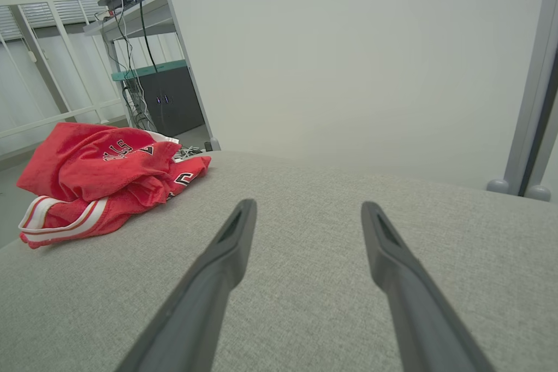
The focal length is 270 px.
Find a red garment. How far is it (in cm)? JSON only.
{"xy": [103, 172], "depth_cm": 31.2}
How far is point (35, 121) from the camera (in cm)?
216.9
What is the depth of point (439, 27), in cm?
47.9
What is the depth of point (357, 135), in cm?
68.5
